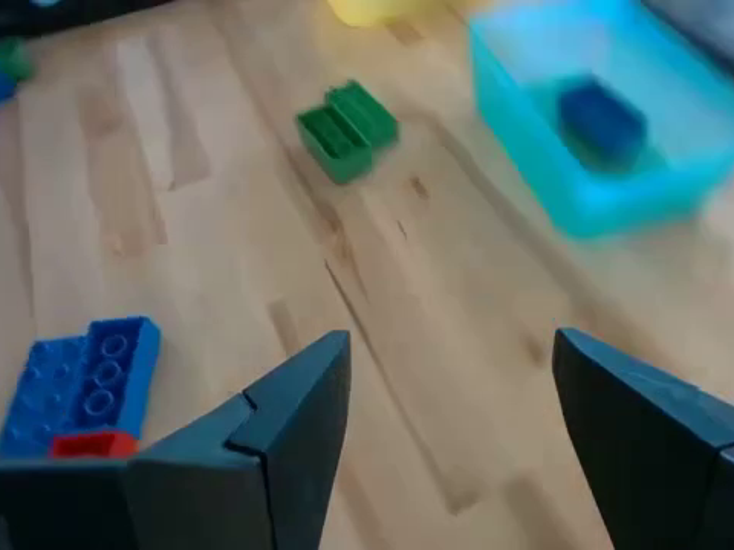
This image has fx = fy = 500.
Q: how should u move the fingers to reach the green block seen at (343, 130) (side, height, depth)
A: Left by 2.6 inches / up by 1.0 inches / forward by 11.1 inches.
Q: how should u move the fingers to reach the blue block seen at (600, 115) (side, height, depth)
A: Right by 4.7 inches / up by 1.4 inches / forward by 11.0 inches.
